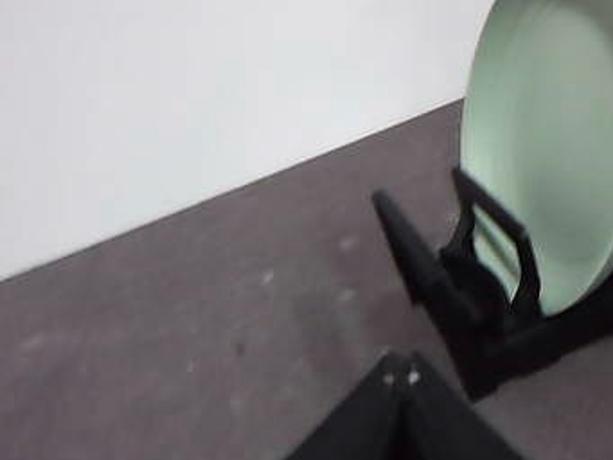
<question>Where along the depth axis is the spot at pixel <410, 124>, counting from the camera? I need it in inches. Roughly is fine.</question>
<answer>30 inches.</answer>
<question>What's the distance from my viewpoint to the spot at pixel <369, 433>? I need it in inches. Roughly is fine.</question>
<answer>4 inches.</answer>
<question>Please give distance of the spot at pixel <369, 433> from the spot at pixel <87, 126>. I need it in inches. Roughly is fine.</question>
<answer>27 inches.</answer>
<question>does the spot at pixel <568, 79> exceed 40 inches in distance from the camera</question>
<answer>No.</answer>
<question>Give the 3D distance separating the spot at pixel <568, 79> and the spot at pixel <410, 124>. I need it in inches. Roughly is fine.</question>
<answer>13 inches.</answer>
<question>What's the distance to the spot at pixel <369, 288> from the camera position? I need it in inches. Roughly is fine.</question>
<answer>21 inches.</answer>
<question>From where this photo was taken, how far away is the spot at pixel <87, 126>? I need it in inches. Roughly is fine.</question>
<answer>29 inches.</answer>
